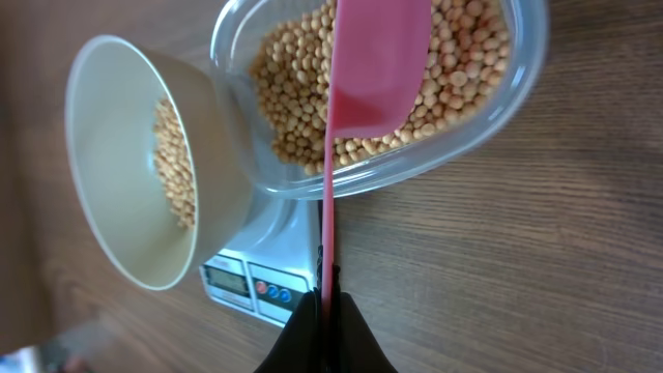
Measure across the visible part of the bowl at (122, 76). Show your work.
Physical size ≈ 15.5 cm
Edges: (103, 35), (195, 268)
Size in pixels = sqrt((195 - 103)^2 + (268 - 35)^2) = 251 px
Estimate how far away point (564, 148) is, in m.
0.167
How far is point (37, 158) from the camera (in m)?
0.656
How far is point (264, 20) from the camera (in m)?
0.196
